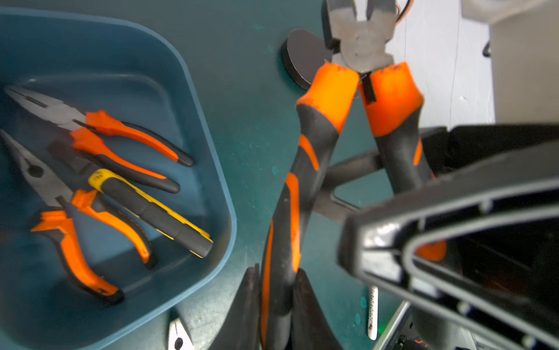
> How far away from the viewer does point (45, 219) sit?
6.5 in
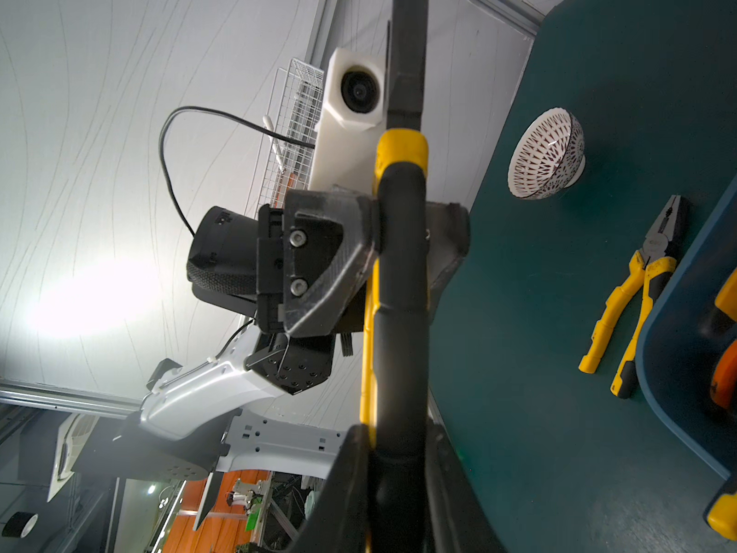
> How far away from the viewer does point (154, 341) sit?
28.0 in
